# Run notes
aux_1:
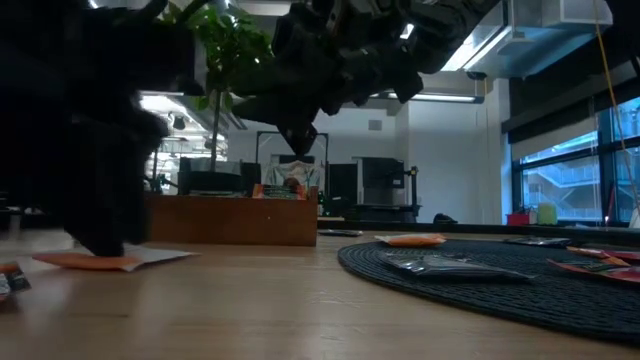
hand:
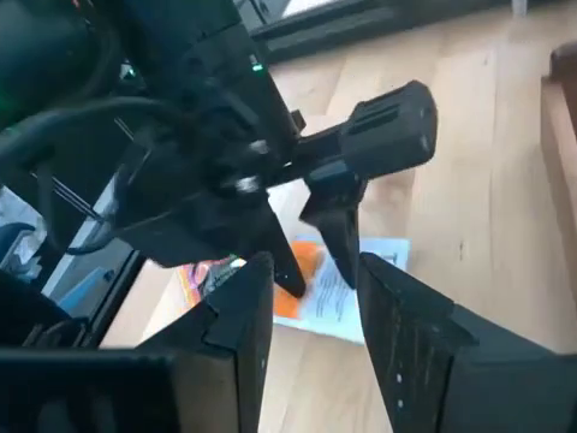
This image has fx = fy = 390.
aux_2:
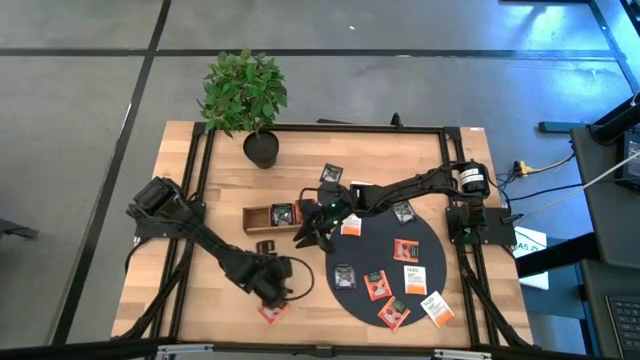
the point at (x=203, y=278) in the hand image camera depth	30.5cm
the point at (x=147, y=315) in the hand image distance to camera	31.6cm
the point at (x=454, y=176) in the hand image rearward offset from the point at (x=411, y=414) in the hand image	18.8cm
